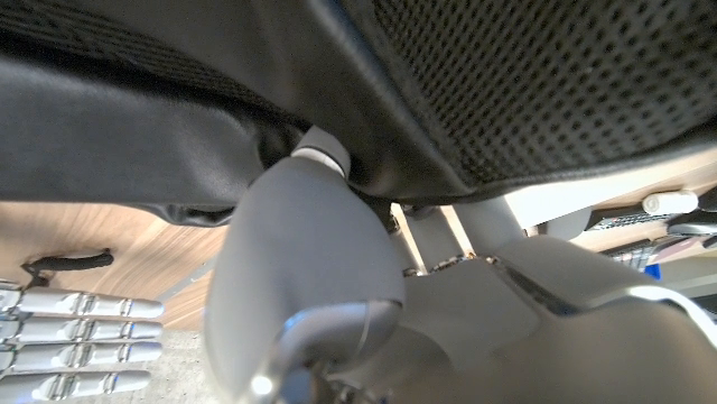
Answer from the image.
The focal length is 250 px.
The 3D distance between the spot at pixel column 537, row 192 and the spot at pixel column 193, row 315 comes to 70.1 cm.
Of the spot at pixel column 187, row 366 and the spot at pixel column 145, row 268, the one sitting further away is the spot at pixel column 187, row 366.
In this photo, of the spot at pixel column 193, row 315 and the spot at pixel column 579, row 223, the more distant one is the spot at pixel column 193, row 315.
